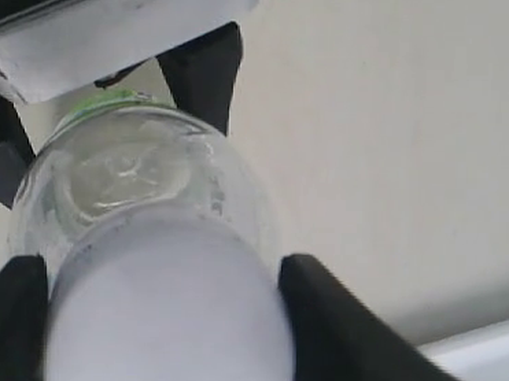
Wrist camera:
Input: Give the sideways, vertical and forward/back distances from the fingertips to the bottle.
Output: It needs 0.3 cm to the left, 2.3 cm up and 0.6 cm back.
